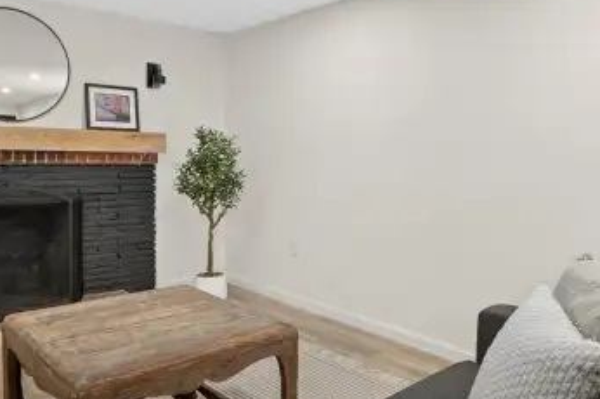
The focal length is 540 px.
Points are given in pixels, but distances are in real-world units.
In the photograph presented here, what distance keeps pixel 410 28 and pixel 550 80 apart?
3.19 feet

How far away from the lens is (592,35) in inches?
99.6

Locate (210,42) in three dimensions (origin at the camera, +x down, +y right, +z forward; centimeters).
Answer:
(-143, -81, 481)

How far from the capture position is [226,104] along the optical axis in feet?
16.2

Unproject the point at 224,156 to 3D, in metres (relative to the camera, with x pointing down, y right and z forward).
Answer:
(-0.34, -0.59, 4.24)

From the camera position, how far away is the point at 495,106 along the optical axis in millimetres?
2944

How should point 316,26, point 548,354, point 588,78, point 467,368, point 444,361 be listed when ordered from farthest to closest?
point 316,26 > point 444,361 > point 588,78 > point 467,368 > point 548,354

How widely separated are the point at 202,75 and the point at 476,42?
260cm

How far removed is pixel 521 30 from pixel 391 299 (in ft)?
5.90

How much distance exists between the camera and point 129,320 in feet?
7.06

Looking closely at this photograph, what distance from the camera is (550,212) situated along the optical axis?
2.75m

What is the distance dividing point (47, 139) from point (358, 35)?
2.27 m

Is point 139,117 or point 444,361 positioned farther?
point 139,117

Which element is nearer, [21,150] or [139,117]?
[21,150]

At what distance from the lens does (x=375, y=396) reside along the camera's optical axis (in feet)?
9.04

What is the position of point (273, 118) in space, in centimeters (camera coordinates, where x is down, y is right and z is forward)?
(-67, -22, 442)

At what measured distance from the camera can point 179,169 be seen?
14.8 ft

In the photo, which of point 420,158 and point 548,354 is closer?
point 548,354

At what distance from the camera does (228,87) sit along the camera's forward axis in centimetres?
490

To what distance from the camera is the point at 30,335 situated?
1.96 m

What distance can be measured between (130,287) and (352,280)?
1824 millimetres

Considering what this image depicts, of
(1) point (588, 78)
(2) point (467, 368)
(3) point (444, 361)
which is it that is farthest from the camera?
(3) point (444, 361)

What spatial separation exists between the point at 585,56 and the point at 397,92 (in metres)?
1.14
